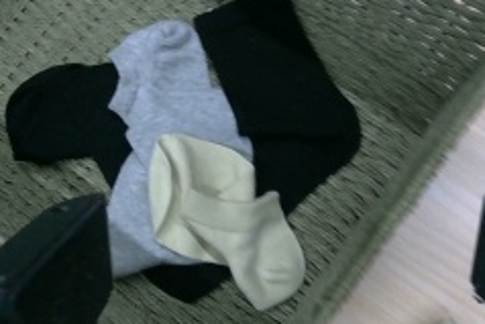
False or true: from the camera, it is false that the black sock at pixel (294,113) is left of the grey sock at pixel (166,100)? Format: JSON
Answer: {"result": "true"}
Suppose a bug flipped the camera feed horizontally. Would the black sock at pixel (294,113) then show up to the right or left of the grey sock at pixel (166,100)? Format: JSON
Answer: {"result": "left"}
